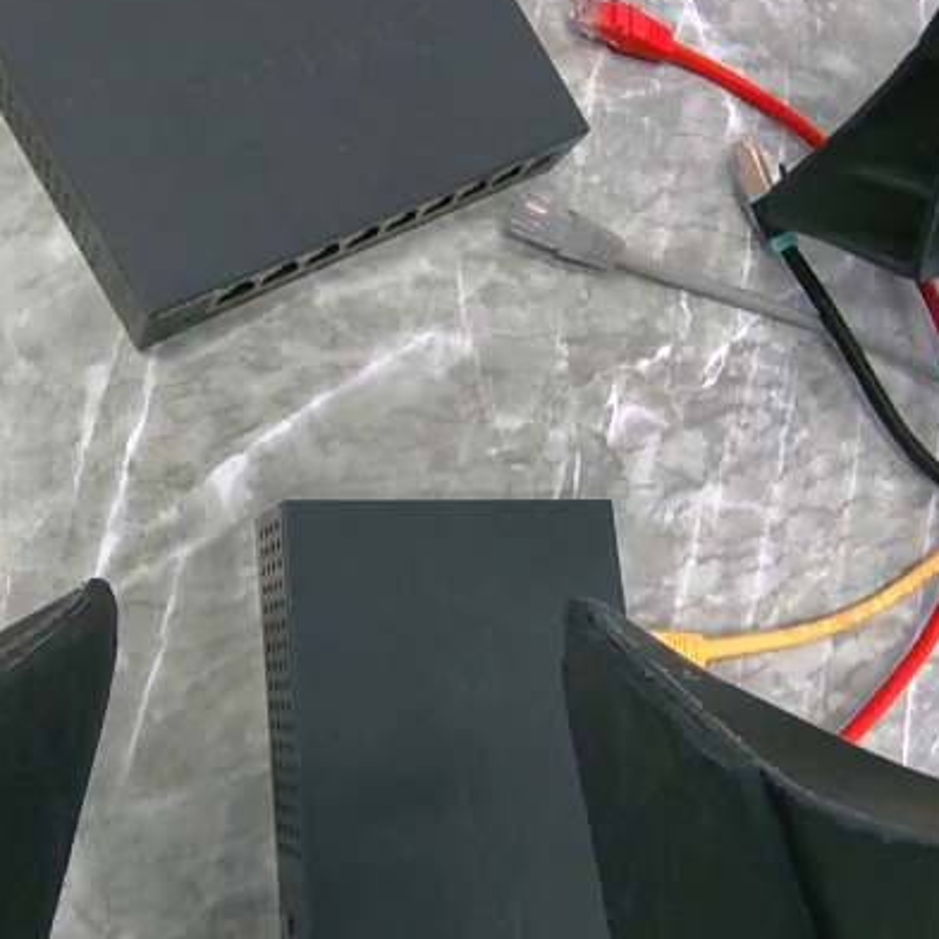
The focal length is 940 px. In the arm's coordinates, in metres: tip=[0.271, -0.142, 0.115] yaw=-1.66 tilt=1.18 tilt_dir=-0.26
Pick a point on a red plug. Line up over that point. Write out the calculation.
Red plug: pixel (624, 27)
Where the gripper would land: (196, 668)
Gap right in the image ≈ 0.132 m
Gap up in the image ≈ 0.228 m
Image right, in the arm's axes = (cos(yaw), sin(yaw)) = (cos(-1.66), sin(-1.66)) = (-0.089, -0.996)
Image up, in the arm's axes = (-sin(yaw), cos(yaw)) = (0.996, -0.089)
Move = gap right × image right + gap up × image up = 0.132 × (-0.089, -0.996) + 0.228 × (0.996, -0.089) = (0.215, -0.152) m
Target = tip + move = (0.271, -0.142) + (0.215, -0.152) = (0.486, -0.294) m
Distance to move = √(0.215² + (-0.152)²) = 0.263 m
Lined up before the move (within 0.02 m)? 0.263 ≥ 0.02, so no
